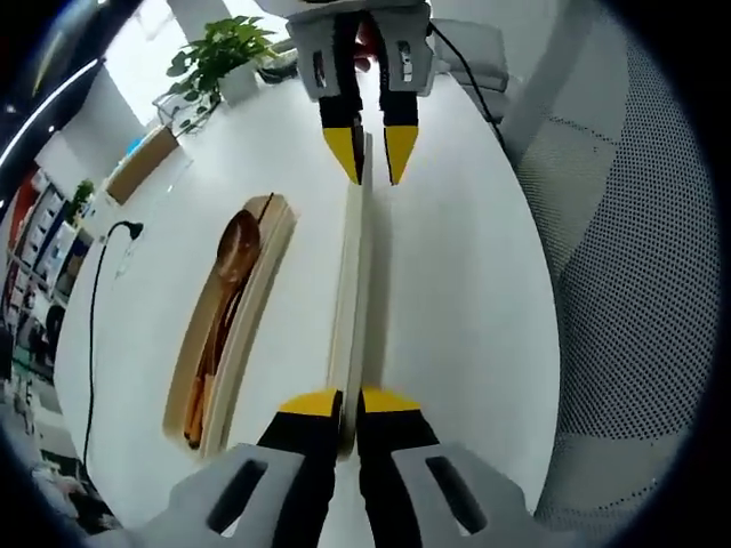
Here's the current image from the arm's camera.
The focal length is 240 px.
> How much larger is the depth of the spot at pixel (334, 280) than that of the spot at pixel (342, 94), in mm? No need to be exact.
59 millimetres.
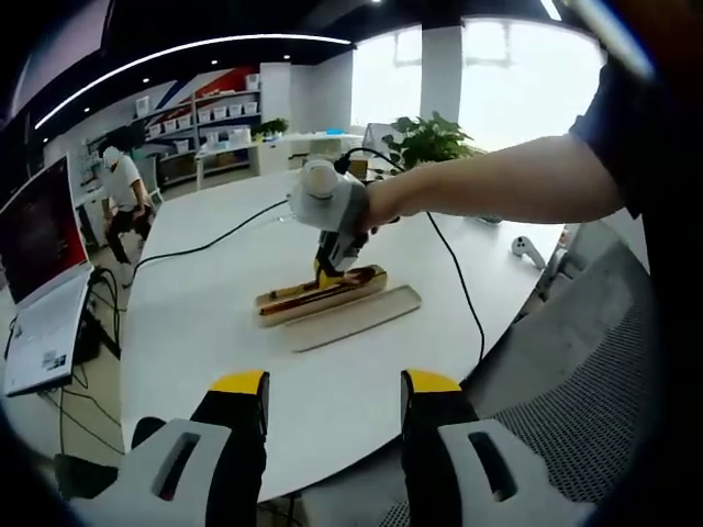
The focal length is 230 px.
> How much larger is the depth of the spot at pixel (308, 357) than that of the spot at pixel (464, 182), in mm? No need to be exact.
102 millimetres.
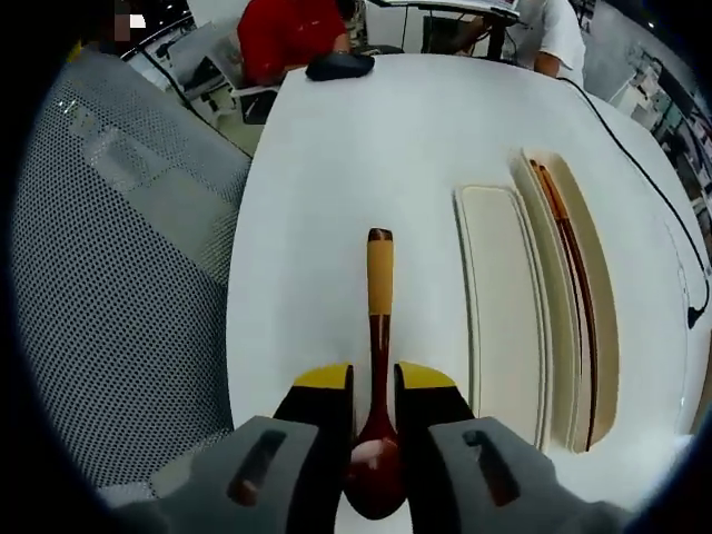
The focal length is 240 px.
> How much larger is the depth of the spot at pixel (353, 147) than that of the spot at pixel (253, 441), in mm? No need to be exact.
141 millimetres.
